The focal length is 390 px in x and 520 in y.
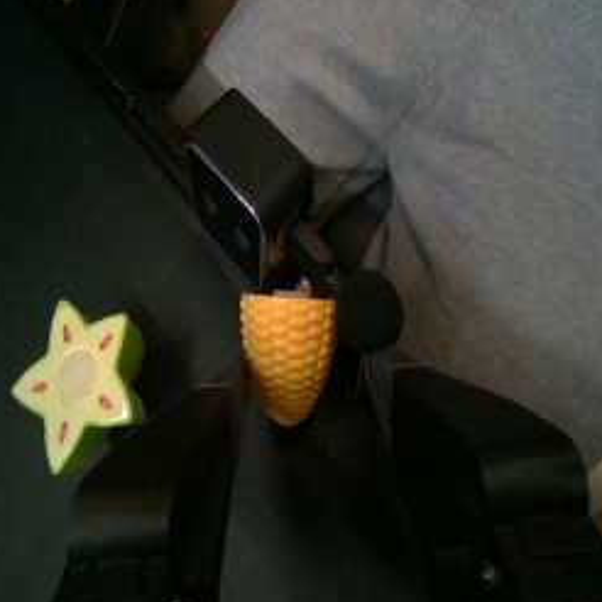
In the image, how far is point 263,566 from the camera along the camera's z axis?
0.526 feet

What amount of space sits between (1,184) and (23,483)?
120 millimetres

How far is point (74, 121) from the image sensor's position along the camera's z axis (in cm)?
21.0

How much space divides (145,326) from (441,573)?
14.7 cm

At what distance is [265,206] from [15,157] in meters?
0.163

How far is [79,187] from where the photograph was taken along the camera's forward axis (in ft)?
0.661

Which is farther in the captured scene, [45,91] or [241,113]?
[45,91]

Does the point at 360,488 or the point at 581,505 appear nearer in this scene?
the point at 581,505

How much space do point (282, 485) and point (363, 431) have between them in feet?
0.129

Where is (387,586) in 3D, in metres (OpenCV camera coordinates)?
(0.035, 0.087, 0.155)

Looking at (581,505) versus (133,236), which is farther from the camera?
(133,236)

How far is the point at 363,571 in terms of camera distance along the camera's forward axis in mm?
157

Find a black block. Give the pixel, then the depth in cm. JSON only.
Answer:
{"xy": [255, 167], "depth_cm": 14.2}

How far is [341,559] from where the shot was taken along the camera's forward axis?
15.8 centimetres

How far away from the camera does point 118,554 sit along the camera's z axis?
0.223 ft

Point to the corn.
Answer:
[292,358]

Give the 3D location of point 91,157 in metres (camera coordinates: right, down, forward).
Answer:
(-0.112, -0.058, 0.204)

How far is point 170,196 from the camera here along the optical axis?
0.644 feet

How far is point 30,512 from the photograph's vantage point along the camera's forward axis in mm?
171
